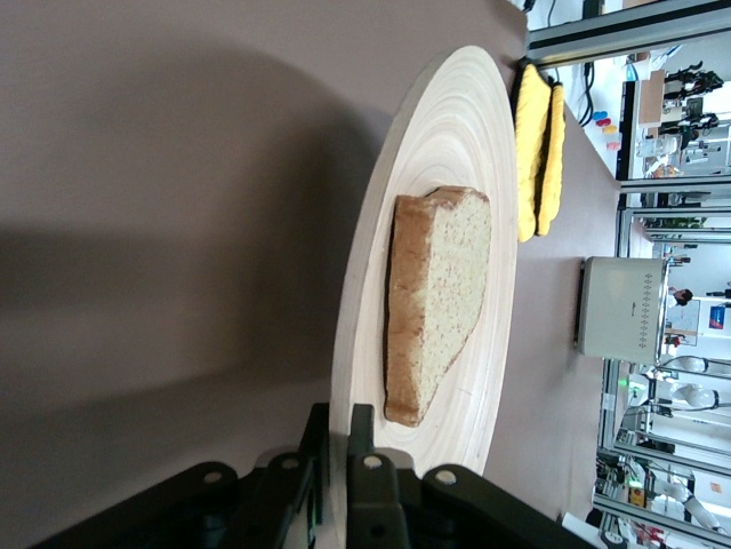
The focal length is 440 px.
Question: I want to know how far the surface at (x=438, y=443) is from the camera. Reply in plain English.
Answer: I'd say 0.303 m.

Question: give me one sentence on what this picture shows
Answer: A black gripper is at the edge of a round plate holding a slice of bread, with a toaster and a yellow item further back on the table in a lab-like room.

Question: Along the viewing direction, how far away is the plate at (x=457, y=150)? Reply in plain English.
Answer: The camera is 0.252 m from the plate at (x=457, y=150).

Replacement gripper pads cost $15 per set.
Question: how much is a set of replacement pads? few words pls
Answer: $15 per set

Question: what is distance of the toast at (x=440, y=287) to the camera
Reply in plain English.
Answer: I'd estimate 0.214 m.

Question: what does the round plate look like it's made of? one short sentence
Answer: It looks like wood, going by the grain.

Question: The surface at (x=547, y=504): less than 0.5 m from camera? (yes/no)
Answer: no

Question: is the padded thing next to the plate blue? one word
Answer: Yellow

